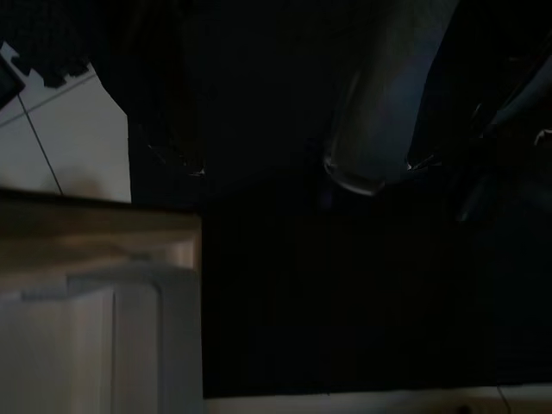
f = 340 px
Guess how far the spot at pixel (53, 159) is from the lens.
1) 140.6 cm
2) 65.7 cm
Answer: 2) 65.7 cm
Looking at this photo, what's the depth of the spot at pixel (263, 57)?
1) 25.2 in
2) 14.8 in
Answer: 1) 25.2 in
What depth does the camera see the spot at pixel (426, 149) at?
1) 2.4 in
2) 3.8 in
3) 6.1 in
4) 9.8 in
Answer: 2) 3.8 in
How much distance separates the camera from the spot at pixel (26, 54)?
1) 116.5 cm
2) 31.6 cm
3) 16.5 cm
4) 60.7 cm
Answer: 4) 60.7 cm
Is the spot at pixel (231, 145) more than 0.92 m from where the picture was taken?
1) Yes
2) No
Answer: 2) No
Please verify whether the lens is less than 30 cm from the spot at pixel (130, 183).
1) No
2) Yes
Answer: 1) No
